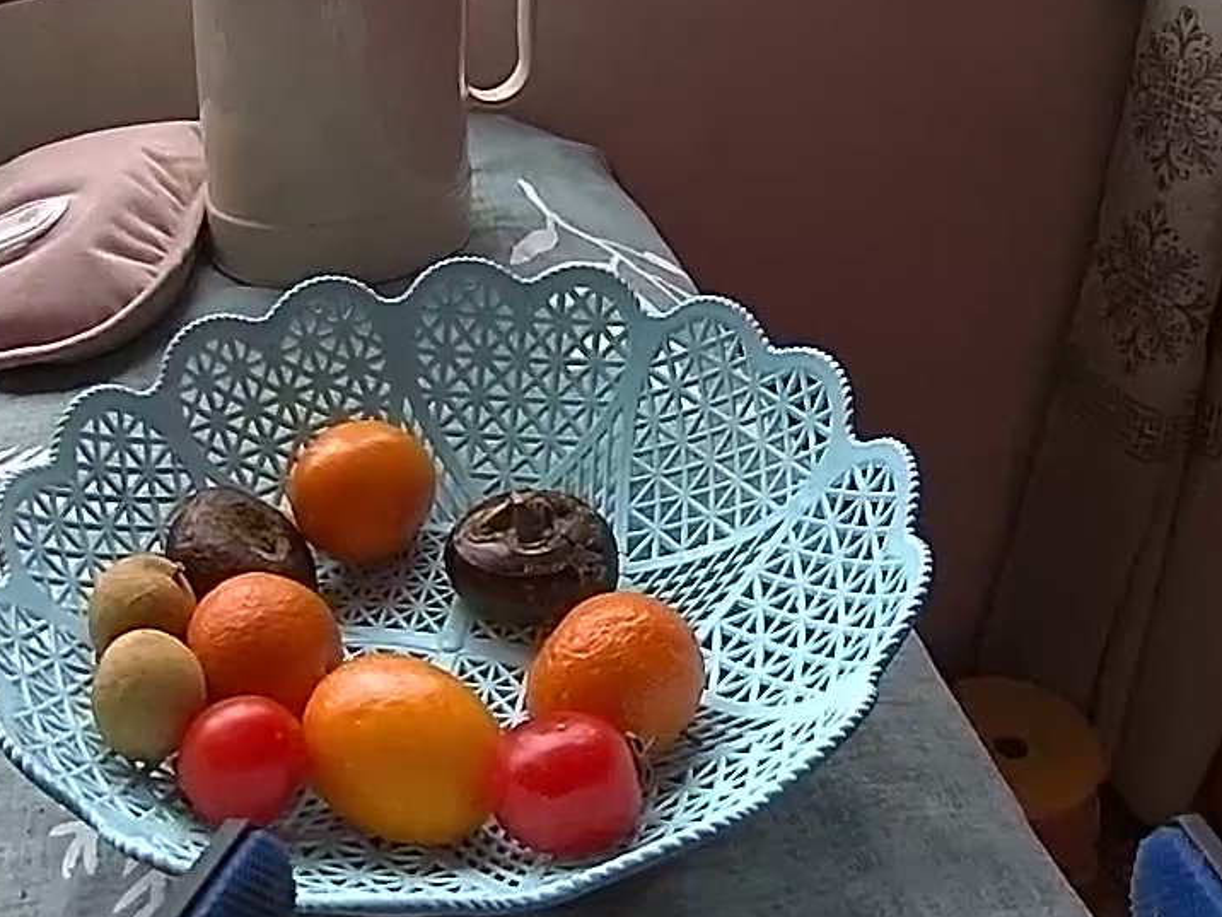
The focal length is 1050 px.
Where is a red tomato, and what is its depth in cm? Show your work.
Location: (567, 770)
Opposite edges: (492, 784), (640, 784)
Size in pixels = 640 - 492 = 148 px
True size ≈ 2.8 cm
Distance = focal length * true size / size in pixels = 1050 * 2.8 / 148 = 19.9 cm
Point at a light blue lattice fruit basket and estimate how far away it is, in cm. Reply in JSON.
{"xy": [719, 455], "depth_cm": 28.7}
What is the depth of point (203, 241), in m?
0.426
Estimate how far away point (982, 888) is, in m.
0.208
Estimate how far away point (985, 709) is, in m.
1.037
